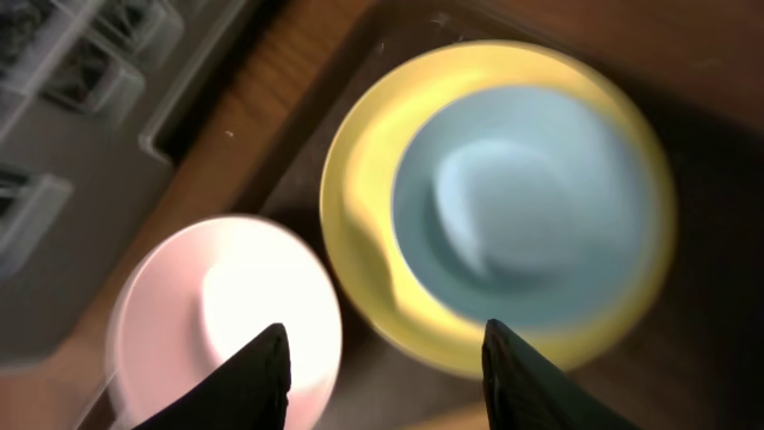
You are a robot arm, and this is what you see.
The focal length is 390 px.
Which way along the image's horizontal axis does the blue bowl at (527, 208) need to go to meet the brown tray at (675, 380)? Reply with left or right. right
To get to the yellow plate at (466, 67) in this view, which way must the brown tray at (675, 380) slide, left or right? left
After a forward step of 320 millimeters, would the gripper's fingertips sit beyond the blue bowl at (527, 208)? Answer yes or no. Yes.
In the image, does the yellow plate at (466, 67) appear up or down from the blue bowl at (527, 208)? up
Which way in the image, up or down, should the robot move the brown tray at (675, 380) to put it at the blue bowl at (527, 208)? up
